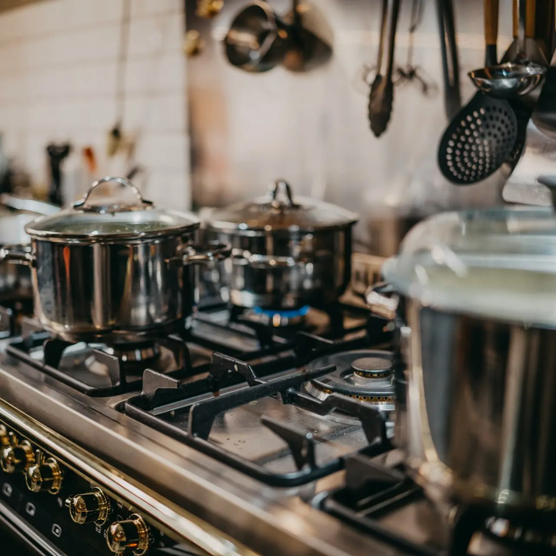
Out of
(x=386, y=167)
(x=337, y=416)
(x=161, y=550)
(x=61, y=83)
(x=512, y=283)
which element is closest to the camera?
(x=512, y=283)

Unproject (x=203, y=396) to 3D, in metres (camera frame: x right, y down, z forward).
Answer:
(-0.11, 0.18, 1.05)

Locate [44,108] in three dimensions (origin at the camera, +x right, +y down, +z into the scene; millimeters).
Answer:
(-850, -618, 2502)

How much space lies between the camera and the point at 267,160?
170cm

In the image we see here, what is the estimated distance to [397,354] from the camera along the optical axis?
0.70m

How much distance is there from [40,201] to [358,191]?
1.29 meters

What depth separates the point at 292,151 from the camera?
5.37 ft

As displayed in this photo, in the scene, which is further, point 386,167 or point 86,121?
point 86,121

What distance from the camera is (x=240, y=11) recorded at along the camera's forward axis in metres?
1.60

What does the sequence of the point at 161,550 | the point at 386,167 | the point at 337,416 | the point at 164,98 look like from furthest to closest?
1. the point at 164,98
2. the point at 386,167
3. the point at 337,416
4. the point at 161,550

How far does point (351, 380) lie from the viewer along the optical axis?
41.5 inches

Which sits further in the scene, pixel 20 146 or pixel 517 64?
pixel 20 146

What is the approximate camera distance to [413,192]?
1387mm

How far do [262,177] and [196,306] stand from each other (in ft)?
1.78

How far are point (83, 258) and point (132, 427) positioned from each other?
1.02 feet

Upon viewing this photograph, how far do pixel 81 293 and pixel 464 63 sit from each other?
79 cm

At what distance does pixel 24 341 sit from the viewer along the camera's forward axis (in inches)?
50.9

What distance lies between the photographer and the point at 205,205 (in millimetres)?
1892

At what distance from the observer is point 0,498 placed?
3.84 ft

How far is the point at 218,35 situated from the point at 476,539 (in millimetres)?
1432

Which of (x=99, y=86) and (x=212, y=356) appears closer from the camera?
(x=212, y=356)

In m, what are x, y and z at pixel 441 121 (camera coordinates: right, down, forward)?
(0.31, -0.30, 1.32)

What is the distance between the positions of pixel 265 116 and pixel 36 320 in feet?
2.43
